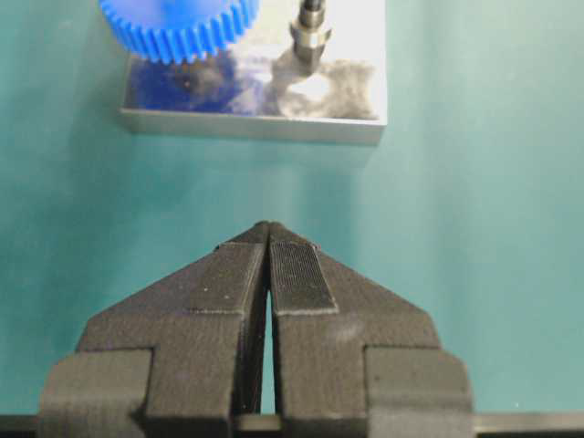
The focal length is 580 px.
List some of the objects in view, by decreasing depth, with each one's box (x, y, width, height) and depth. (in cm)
- silver metal block: [121, 0, 267, 144]; 33.1 cm
- blue plastic gear: [99, 0, 160, 64]; 27.2 cm

